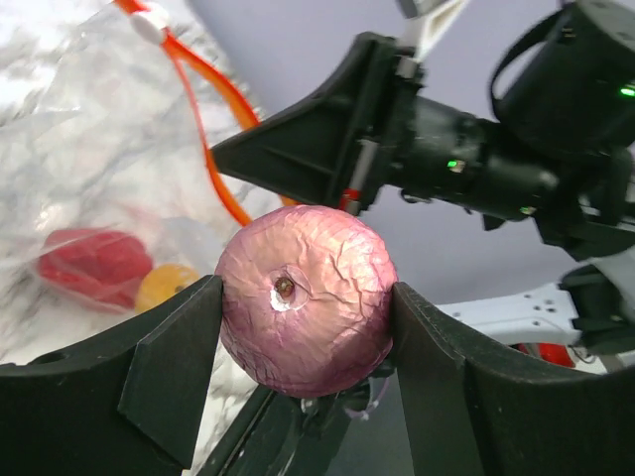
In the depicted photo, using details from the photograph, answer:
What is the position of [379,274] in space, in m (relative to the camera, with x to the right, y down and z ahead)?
(0.021, 0.011, 0.136)

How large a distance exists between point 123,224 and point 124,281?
0.075 metres

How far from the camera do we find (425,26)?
0.196 m

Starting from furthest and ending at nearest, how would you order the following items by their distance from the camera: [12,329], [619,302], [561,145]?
[619,302]
[12,329]
[561,145]

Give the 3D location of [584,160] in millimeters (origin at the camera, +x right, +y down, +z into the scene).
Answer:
(147, -46, 213)

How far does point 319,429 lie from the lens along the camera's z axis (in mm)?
522

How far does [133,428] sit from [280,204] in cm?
58.9

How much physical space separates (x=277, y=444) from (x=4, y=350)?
0.995 ft

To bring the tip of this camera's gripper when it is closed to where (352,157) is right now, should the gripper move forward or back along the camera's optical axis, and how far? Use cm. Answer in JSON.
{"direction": "forward", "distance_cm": 6.9}

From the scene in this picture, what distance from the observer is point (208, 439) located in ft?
1.356

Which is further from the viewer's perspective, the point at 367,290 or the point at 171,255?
the point at 171,255

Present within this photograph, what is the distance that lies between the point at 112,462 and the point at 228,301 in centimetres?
7.1

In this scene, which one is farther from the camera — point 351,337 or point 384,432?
point 384,432

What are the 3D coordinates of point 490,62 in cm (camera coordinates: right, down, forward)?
(26.0, -27.5, 58.8)

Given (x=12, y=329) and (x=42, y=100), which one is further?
(x=42, y=100)

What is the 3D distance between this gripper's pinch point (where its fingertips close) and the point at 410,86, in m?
0.118

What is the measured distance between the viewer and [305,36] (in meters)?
0.675

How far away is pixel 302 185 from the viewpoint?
241mm

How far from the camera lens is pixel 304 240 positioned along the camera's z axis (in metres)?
0.139

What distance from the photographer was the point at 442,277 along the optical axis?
0.810 m

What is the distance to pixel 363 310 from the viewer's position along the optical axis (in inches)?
5.17

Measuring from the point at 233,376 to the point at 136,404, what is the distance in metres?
0.411

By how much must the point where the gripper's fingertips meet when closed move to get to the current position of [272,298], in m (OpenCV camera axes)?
(-0.010, 0.001, -0.012)

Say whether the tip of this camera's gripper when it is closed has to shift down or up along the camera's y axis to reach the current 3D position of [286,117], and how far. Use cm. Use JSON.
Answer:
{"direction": "up", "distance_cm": 9.0}

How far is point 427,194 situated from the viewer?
0.790 feet

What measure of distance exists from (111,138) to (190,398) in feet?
1.497

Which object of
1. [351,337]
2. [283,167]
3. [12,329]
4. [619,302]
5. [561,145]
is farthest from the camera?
[619,302]
